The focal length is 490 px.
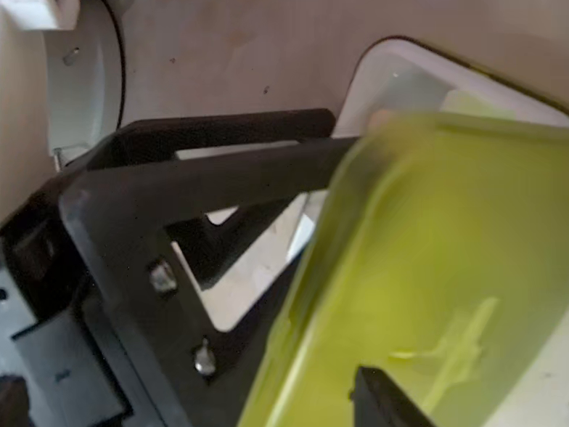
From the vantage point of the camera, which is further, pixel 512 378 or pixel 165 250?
pixel 512 378

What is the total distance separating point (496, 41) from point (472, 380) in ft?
0.274

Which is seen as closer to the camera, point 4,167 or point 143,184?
point 143,184

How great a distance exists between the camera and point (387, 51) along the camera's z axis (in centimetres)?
16.4

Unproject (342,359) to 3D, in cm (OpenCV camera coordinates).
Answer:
(1.1, 2.8, 11.5)

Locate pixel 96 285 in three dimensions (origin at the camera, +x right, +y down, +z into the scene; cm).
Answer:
(-4.1, 1.5, 10.2)

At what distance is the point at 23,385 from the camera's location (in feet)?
0.319

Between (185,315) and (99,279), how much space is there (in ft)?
0.072

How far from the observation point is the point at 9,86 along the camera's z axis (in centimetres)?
12.1

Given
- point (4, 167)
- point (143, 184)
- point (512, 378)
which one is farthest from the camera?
point (512, 378)

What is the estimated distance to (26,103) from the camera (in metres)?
0.132

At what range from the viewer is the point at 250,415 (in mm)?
120

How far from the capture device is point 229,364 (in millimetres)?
120

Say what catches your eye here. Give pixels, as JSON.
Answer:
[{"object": "half-raised lime lid", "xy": [449, 282]}]

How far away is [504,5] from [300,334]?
0.329 ft

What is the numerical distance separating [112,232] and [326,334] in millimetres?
49

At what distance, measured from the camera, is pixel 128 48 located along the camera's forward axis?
0.291 meters

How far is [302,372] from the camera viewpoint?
0.113 m
